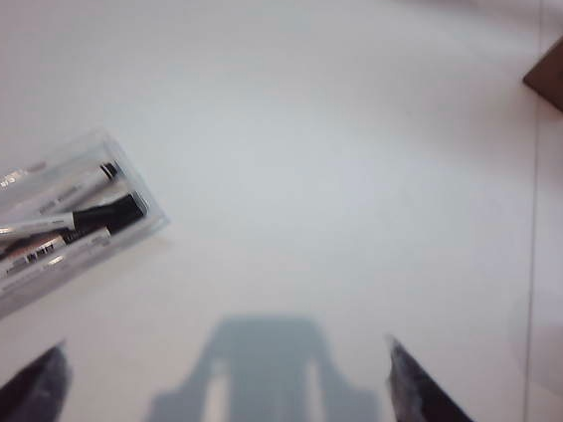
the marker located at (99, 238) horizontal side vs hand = Left
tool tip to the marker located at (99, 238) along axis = 9.2 inches
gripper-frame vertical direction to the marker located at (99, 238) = Down
